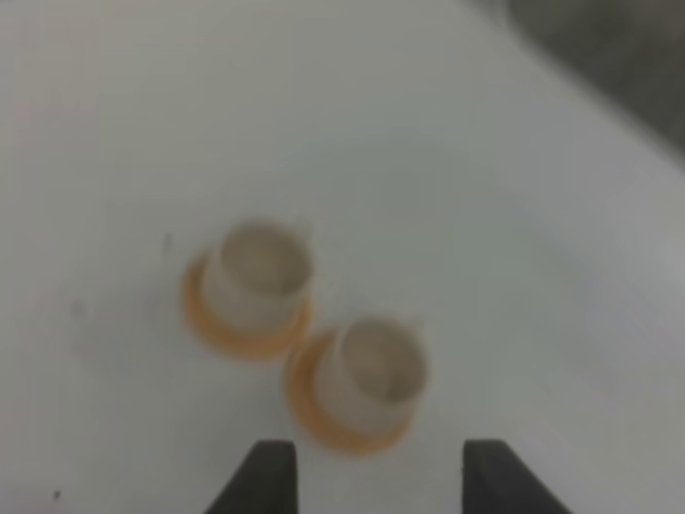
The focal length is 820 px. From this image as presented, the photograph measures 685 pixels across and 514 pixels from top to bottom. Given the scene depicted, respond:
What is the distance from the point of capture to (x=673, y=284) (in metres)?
0.516

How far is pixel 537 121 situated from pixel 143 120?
0.879 ft

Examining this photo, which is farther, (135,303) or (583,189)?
(583,189)

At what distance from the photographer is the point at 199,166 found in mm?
458

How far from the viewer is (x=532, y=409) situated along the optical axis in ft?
1.422

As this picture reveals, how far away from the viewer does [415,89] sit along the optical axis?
1.808ft

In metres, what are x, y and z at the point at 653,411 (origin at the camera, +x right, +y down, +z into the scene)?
(0.173, 0.086, 0.457)

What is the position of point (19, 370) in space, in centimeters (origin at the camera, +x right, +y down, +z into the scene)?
(-14.2, 5.0, 36.6)

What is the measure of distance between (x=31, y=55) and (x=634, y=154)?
402 millimetres

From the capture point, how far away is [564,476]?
0.418 meters

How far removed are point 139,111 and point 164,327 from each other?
142 millimetres

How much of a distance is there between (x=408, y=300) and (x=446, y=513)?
4.53 inches

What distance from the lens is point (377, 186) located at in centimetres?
48.9

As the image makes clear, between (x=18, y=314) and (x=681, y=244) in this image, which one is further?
(x=681, y=244)

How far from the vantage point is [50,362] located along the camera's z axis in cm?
37.2

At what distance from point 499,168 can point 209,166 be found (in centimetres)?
19.0

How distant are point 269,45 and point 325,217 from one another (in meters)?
0.140

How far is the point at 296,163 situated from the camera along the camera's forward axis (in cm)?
48.1

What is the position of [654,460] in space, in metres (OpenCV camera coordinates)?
(0.167, 0.109, 0.439)

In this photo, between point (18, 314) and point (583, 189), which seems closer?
point (18, 314)

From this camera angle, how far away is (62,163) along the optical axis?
43.5cm
